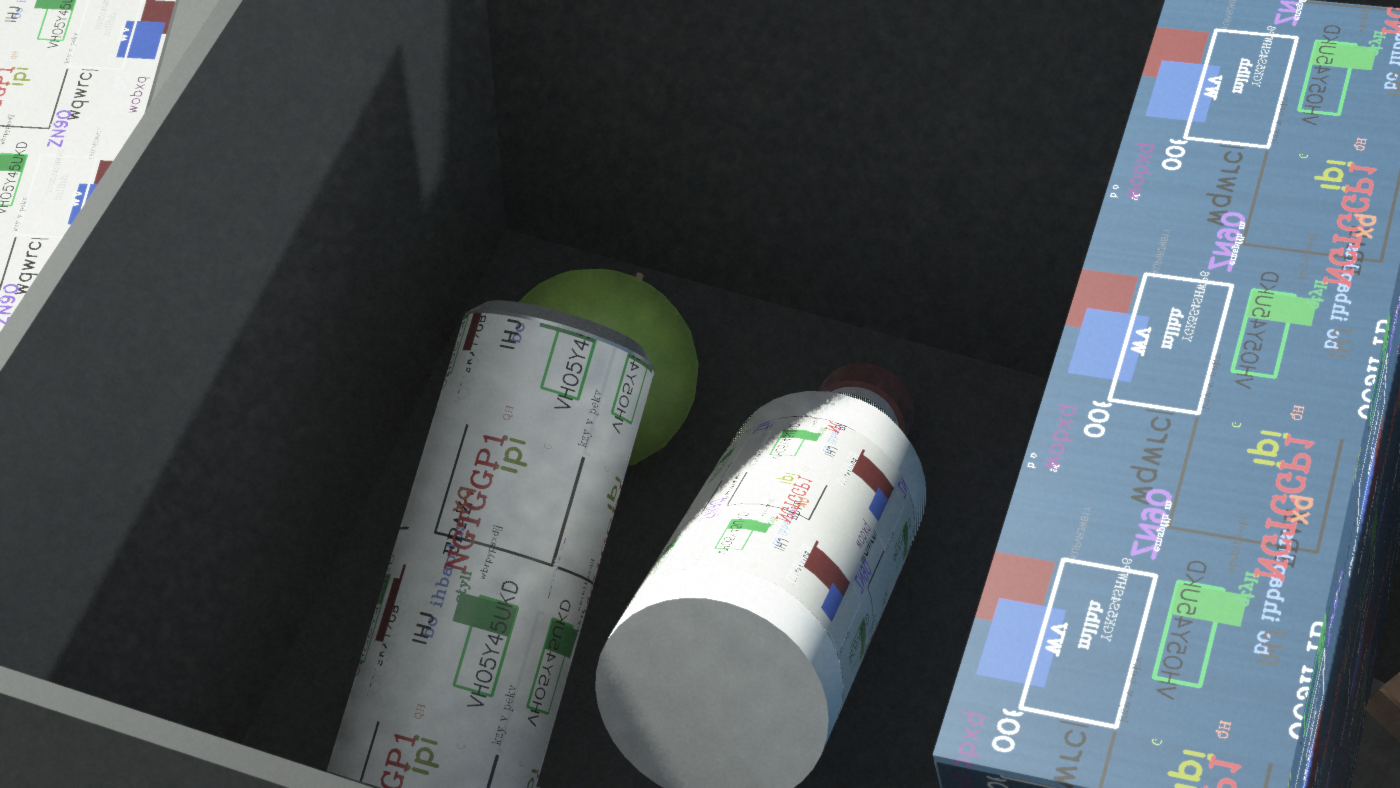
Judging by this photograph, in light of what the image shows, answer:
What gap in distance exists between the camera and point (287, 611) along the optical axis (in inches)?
25.86

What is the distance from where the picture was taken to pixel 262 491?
61.2cm

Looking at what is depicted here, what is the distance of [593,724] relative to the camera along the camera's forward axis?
2.148 feet

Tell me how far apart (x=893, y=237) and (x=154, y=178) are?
266 millimetres

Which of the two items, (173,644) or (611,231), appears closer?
(173,644)

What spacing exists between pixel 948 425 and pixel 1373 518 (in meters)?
0.204

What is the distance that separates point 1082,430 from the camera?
474 millimetres

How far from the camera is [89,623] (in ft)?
1.736

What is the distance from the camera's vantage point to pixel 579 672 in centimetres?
66.4

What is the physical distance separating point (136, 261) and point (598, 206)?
25.3cm

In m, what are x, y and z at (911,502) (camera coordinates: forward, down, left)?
(0.633, 0.029, -0.057)

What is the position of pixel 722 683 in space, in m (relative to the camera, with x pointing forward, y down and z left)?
(0.552, 0.069, -0.005)

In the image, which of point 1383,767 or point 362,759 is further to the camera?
point 1383,767

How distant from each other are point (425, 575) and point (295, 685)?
9.0cm

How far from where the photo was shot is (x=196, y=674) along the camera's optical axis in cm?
60.2

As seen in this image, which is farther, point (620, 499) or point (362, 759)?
point (620, 499)

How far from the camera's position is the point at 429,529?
59.6 centimetres

